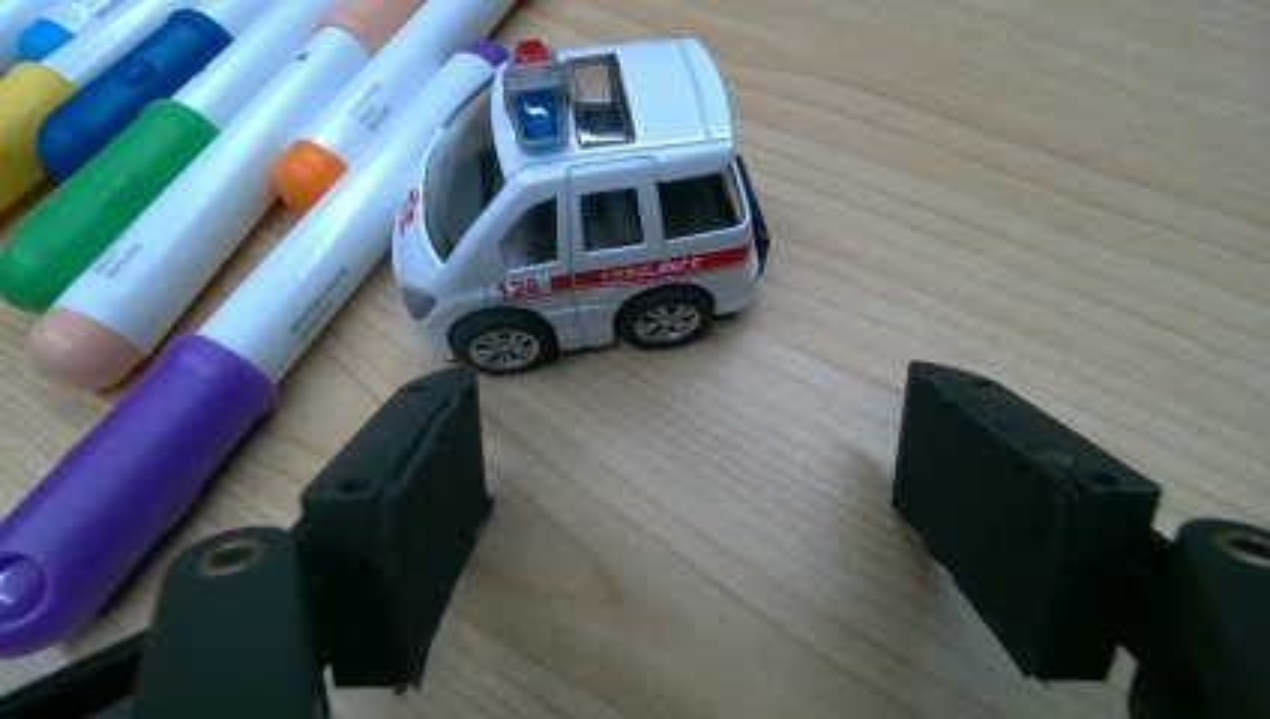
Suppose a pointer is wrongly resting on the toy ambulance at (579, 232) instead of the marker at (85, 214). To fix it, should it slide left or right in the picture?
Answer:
Left.
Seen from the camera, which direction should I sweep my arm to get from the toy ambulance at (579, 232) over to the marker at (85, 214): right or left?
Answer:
Left.
